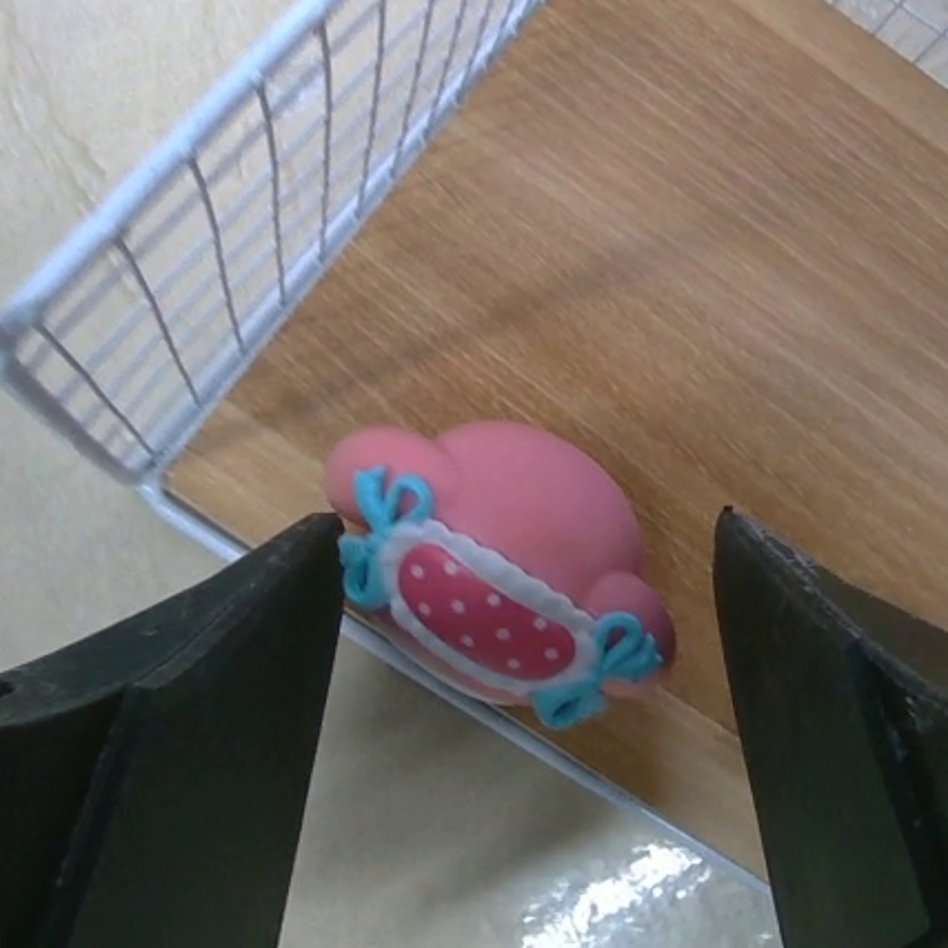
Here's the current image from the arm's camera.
Is the fingertip distance to the pink bear toy at [496, 553] shorter than 3.2 in? Return a boolean.
True

